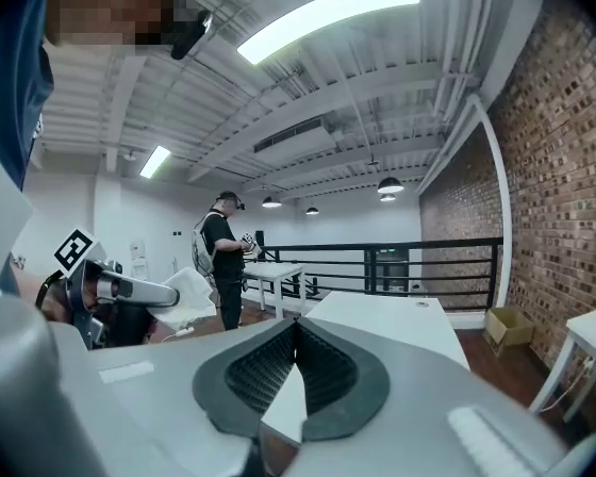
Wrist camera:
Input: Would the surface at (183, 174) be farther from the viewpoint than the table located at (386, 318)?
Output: yes
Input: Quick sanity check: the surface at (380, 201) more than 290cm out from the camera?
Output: yes
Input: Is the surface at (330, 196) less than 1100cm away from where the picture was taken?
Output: yes
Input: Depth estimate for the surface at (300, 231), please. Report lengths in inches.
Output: about 281.7in
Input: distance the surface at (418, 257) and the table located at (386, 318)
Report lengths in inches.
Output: about 245.2in
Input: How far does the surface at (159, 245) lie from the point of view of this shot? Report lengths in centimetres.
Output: about 300.4cm
